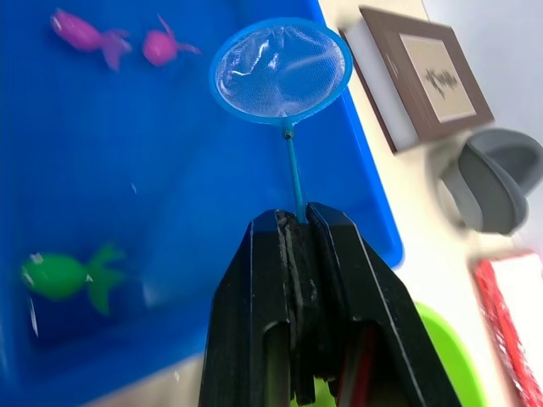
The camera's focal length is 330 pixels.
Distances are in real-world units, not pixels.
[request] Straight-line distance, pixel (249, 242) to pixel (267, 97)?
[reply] 12 cm
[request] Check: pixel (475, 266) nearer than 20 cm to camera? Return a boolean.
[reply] false
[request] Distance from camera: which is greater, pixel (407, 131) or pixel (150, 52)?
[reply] pixel (407, 131)
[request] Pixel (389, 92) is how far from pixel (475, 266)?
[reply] 24 cm
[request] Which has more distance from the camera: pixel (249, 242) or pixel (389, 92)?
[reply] pixel (389, 92)
